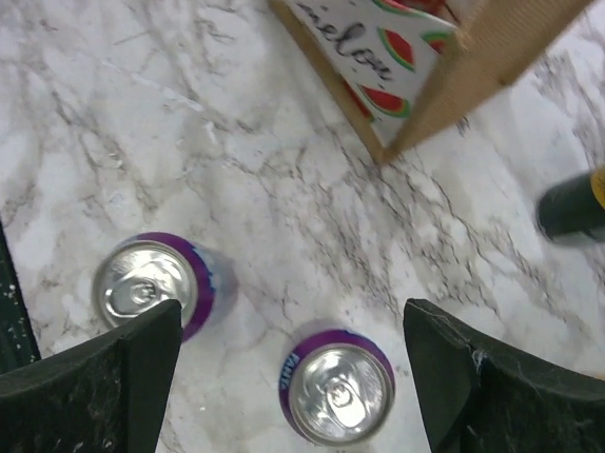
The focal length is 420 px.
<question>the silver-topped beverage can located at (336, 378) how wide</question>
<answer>6.1 cm.</answer>
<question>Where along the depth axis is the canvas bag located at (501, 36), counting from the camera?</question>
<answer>24.2 cm.</answer>
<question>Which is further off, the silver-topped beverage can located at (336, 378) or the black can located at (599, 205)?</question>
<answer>The black can.</answer>
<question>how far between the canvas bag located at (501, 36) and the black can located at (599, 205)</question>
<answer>12.9 cm.</answer>
